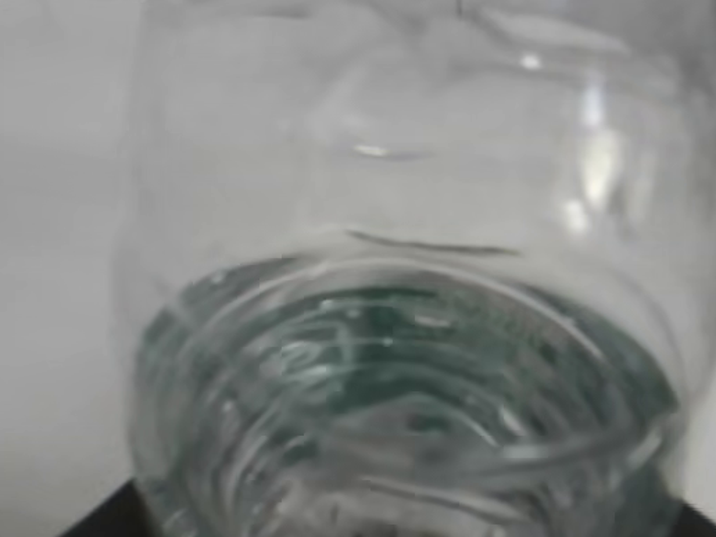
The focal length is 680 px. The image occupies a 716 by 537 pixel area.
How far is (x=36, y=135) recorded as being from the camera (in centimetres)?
37.5

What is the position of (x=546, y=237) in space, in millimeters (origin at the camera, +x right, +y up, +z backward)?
(83, 14, -301)

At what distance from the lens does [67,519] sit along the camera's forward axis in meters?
0.17

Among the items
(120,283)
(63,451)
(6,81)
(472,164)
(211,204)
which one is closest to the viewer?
(63,451)

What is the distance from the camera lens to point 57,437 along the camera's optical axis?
19.2cm

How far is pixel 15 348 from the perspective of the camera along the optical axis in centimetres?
22.3

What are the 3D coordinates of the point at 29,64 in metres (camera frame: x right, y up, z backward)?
(-0.228, 0.142, -0.480)

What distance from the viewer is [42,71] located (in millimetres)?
470

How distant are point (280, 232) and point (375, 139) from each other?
0.392ft

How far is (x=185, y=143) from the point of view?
1.193 feet

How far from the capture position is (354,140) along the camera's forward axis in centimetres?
38.1

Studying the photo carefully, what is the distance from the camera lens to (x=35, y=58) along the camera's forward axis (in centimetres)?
49.4

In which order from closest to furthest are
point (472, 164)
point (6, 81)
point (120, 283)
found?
1. point (120, 283)
2. point (472, 164)
3. point (6, 81)

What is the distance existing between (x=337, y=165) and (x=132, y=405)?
0.616 feet

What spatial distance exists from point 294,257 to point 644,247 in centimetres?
15.7

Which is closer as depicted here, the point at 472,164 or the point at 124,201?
the point at 124,201

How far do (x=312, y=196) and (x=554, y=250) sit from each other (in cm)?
11.3

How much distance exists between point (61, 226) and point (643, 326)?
0.773 feet

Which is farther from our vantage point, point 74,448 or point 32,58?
point 32,58

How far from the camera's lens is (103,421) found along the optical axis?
198mm

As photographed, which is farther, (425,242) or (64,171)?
(64,171)

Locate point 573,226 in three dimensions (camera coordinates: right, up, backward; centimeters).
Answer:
(9.9, 1.9, -31.3)

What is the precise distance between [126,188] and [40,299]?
93 mm
